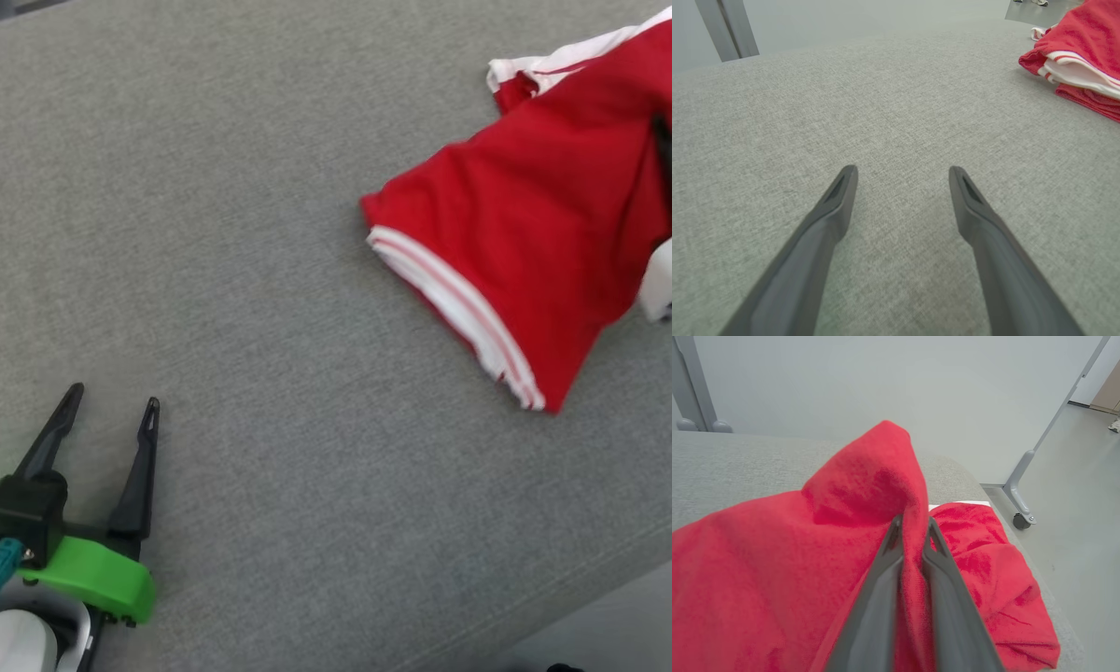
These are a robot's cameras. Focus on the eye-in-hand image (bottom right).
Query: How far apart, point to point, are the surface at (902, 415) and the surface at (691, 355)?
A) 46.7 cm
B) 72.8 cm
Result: A
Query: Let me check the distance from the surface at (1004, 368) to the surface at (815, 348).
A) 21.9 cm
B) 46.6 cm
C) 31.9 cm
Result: B
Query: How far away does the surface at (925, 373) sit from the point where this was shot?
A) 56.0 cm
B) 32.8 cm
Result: A
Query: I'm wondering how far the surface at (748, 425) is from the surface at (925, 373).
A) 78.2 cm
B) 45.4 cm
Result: B
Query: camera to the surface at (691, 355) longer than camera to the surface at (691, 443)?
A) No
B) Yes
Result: B
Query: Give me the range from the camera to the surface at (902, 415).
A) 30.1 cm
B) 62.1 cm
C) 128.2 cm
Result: B
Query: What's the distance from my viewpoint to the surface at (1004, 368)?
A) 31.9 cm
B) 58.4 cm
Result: B
